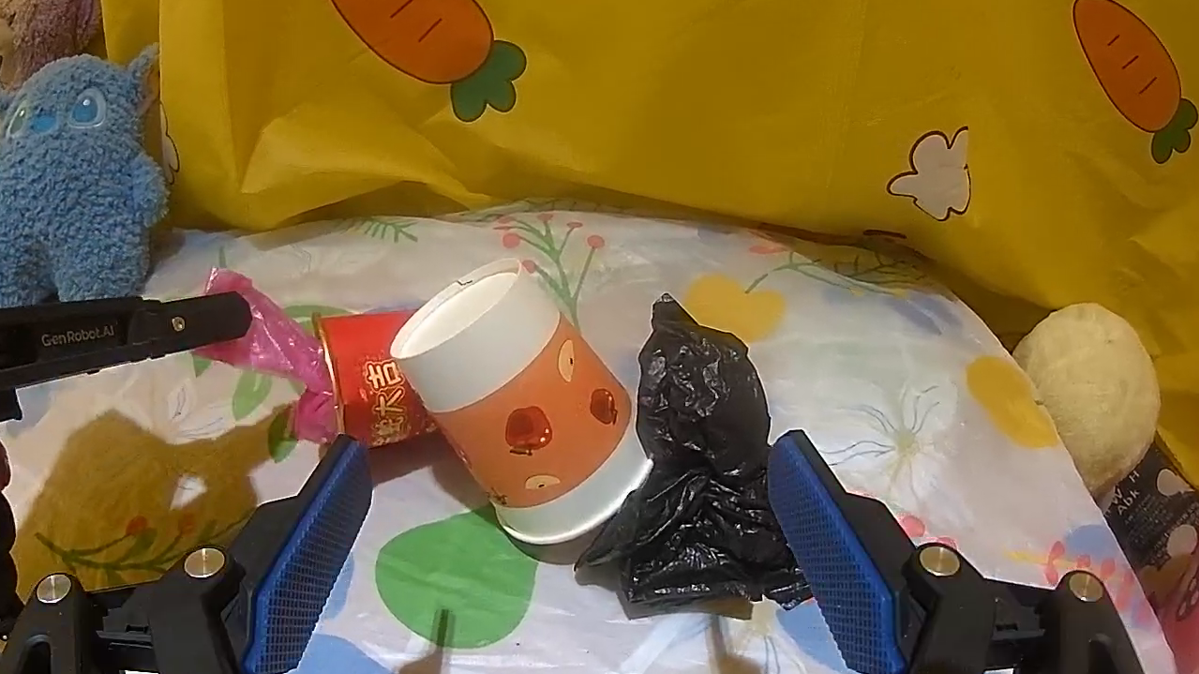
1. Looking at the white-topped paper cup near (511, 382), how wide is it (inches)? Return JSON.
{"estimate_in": 2.2}
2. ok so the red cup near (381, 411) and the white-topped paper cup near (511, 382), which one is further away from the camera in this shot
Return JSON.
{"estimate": "red cup"}
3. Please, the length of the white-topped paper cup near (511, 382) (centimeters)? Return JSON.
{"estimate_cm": 9.4}
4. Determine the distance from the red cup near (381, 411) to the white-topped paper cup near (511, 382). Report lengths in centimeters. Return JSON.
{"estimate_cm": 6.4}
